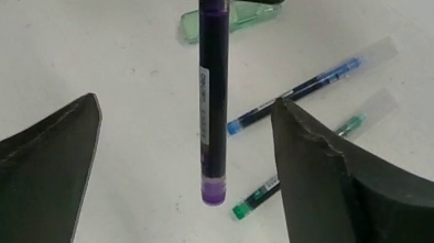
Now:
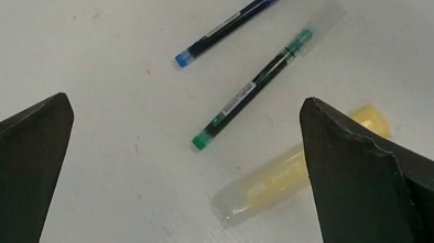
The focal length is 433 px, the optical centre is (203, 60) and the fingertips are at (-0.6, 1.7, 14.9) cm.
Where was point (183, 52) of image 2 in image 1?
[233, 120]
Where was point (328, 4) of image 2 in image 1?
[380, 94]
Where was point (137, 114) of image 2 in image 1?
[182, 174]
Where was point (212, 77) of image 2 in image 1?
[258, 150]
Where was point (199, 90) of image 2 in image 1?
[245, 161]
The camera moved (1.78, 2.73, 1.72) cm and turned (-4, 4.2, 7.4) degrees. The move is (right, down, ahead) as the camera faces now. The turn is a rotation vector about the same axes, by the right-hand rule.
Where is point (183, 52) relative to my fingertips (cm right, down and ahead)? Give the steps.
In image 1: (233, 120)
Lens distortion: small
Without the rotation = (233, 120) rotated by (4, -4.2, -7.4) degrees = (207, 87)
Parallax in y = 87 − 52 = 35 px
Pixels from centre = 87 − 60 = 27 px
Depth = (focal length × move down − pixels from centre × move ahead) / parallax = (433 × 2.73 − 27 × 1.72) / 35 = (1182.09 − 46.44) / 35 = 1135.65 / 35 = 32.4 cm
Right of the camera = (x − centre x) × depth / focal length = (183 − 203) × 32.4 / 433 = -1.5 cm
Down from the camera = (y − centre y) × depth / focal length = (52 − 60) × 32.4 / 433 = -0.6 cm
From the fingertips = (right, down, depth) − fingertips = (-1.5, -0.6, 32.4) − (-0.6, 1.7, 14.9) = (-0.9, -2.3, 17.5) cm
Would closing now pinch that exact spot? no
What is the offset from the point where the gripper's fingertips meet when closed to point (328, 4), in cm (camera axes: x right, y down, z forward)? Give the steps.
In image 1: (380, 94)
Lens distortion: small
Without the rotation = (380, 94) rotated by (4, -4.2, -7.4) degrees = (345, 43)
Parallax in y = 43 − 4 = 39 px
Pixels from centre = 43 − 60 = -17 px
Depth = (focal length × move down − pixels from centre × move ahead) / parallax = (433 × 2.73 − (-17) × 1.72) / 39 = (1182.09 − (-29.24)) / 39 = 1211.33 / 39 = 31.1 cm
Right of the camera = (x − centre x) × depth / focal length = (328 − 203) × 31.1 / 433 = 9.0 cm
Down from the camera = (y − centre y) × depth / focal length = (4 − 60) × 31.1 / 433 = -4.0 cm
From the fingertips = (right, down, depth) − fingertips = (9.0, -4.0, 31.1) − (-0.6, 1.7, 14.9) = (9.6, -5.7, 16.2) cm
Would closing now pinch that exact spot? no
